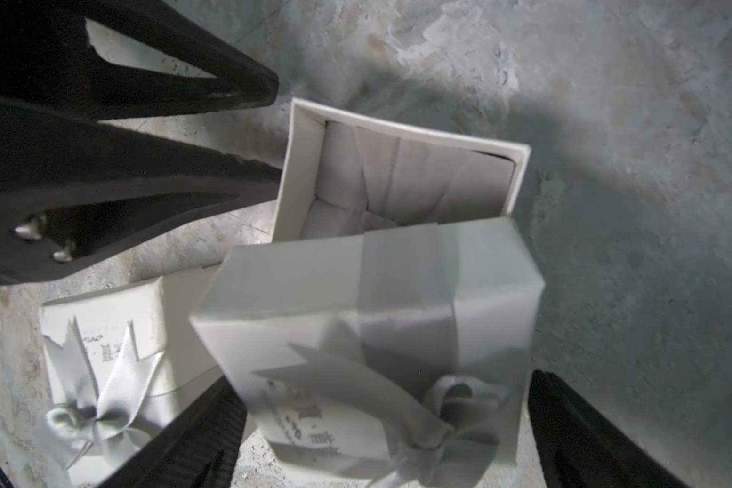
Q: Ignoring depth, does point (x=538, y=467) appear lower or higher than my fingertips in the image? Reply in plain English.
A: Point (x=538, y=467) is lower in the image.
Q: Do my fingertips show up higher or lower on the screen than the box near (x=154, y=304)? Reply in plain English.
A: The fingertips are lower in the frame.
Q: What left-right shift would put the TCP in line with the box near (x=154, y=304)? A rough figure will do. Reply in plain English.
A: In the left-right direction, the box near (x=154, y=304) is displaced from the claw by 8 cm to the left.
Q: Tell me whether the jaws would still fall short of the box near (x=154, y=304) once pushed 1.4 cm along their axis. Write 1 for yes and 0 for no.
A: 1
